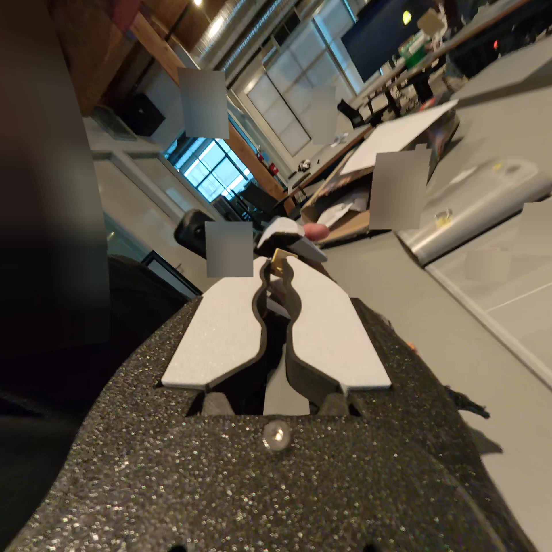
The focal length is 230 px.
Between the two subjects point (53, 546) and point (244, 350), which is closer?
point (53, 546)

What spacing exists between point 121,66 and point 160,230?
2.398 meters

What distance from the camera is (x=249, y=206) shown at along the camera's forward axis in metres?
3.244

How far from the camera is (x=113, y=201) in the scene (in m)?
2.568

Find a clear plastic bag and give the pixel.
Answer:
[477, 203]

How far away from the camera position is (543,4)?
1.446 meters

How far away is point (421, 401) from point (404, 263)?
0.911 ft

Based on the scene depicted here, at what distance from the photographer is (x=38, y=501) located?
18.3 cm

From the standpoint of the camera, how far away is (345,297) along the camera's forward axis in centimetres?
9.5

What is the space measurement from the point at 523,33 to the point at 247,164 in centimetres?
262.0

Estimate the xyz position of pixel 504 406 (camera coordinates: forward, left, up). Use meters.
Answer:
(0.145, -0.144, -0.082)

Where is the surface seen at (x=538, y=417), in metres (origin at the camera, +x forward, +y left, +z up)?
(0.133, -0.151, -0.081)

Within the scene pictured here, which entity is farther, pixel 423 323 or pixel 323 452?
pixel 423 323

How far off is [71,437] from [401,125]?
26.00 inches

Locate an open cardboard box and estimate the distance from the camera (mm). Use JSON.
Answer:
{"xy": [343, 209], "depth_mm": 506}

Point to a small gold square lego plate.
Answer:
(279, 262)

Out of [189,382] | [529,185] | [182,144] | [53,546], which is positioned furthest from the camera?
[182,144]

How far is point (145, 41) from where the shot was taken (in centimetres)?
236.6

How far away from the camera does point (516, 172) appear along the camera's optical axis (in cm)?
22.3

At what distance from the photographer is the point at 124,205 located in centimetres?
267.1
